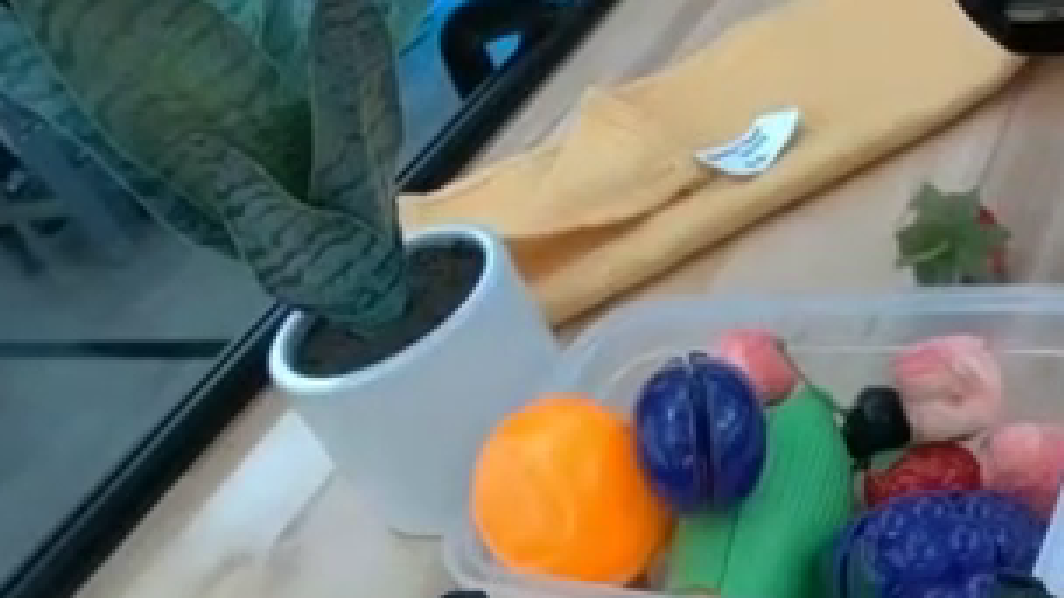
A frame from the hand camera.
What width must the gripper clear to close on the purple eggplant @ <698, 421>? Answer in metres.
0.031 m

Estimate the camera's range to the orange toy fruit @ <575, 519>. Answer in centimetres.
29.6 cm

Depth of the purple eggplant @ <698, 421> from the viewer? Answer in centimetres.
27.9 cm

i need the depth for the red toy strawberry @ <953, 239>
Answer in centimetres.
38.8 cm

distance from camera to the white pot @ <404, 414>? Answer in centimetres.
38.1 cm

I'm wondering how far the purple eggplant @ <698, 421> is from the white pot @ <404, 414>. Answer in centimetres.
13.7 cm

